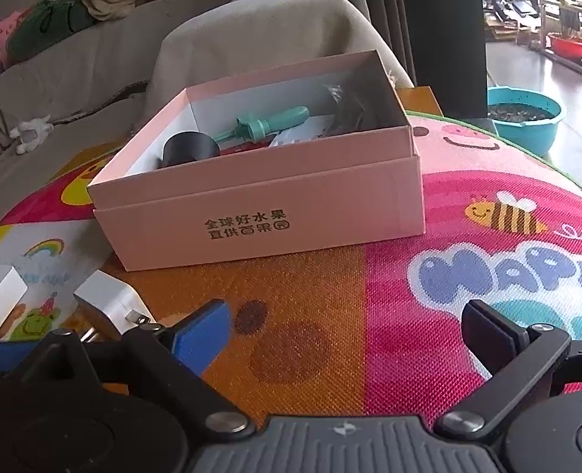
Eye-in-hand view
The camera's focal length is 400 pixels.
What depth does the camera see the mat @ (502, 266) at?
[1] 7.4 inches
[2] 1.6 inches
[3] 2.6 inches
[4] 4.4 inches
[1]
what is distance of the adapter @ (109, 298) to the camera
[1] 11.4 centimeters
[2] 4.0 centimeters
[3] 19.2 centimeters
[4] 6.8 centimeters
[3]
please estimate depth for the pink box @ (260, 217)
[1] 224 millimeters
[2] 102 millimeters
[1]
